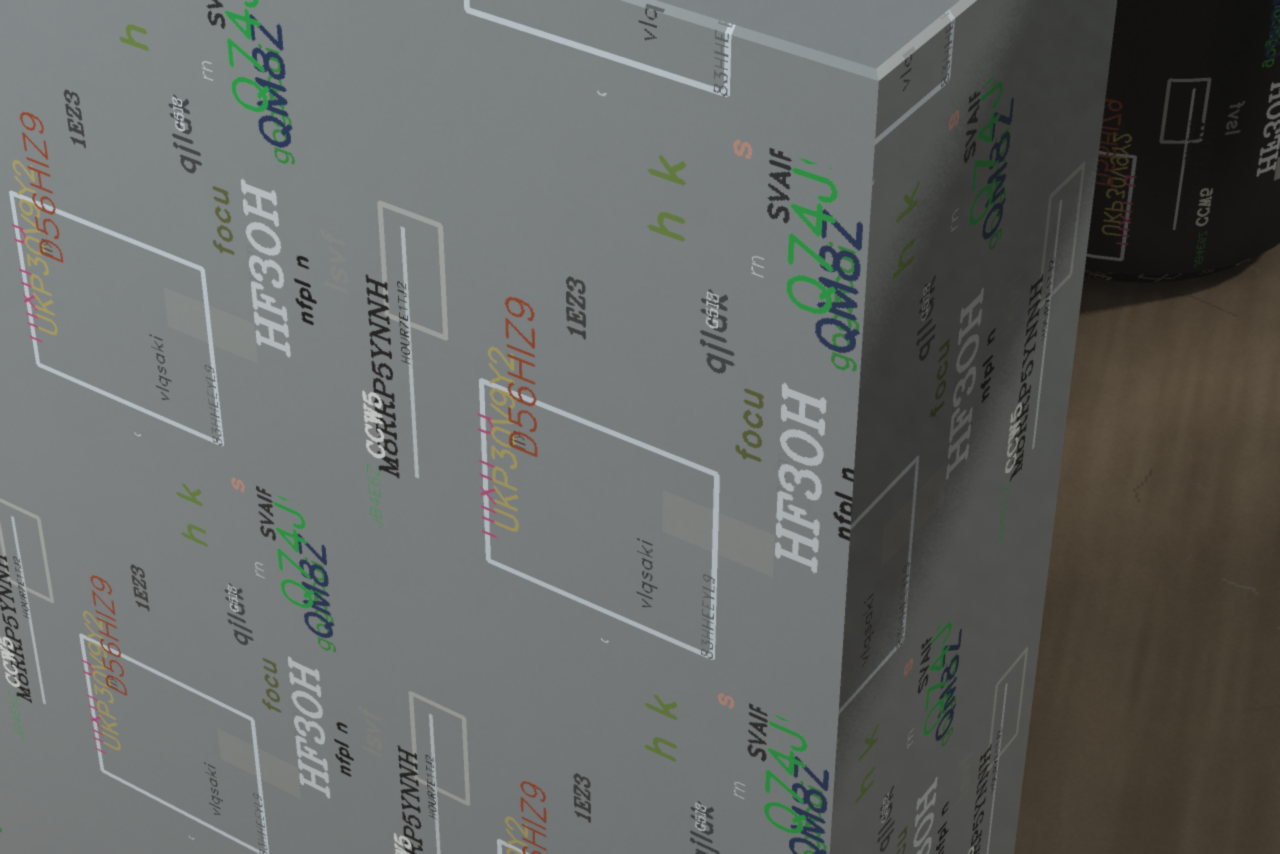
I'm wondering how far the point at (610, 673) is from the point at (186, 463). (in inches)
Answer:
2.8 inches
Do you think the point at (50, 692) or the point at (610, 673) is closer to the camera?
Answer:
the point at (610, 673)
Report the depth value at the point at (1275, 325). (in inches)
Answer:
23.8 inches
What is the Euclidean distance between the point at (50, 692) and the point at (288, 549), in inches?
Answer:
3.0 inches
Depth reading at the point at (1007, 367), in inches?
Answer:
13.1 inches
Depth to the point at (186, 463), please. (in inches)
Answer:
14.7 inches
